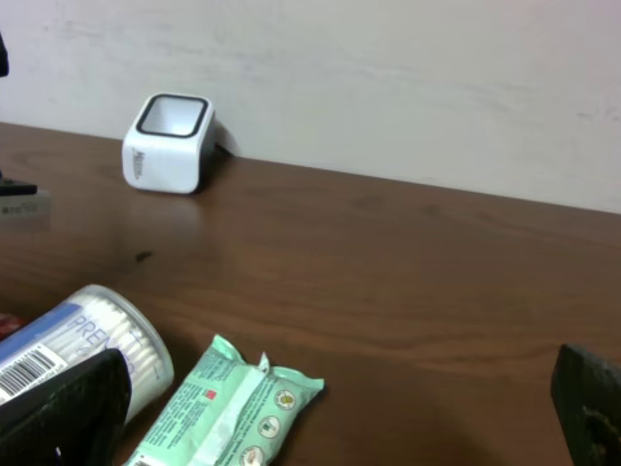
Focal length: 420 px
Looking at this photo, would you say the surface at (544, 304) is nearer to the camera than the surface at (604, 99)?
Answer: Yes
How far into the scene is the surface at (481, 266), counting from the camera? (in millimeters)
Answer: Somewhere near 434 mm.
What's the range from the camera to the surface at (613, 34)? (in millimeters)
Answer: Looks like 473 mm.
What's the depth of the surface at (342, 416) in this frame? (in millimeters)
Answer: Estimated at 270 mm.
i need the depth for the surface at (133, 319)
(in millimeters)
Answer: 231 mm or so.
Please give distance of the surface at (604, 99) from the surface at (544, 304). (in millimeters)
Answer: Straight line: 309 mm.
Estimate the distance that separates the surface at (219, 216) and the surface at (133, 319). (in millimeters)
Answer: Around 250 mm.
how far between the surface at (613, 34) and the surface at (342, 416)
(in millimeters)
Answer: Approximately 531 mm.
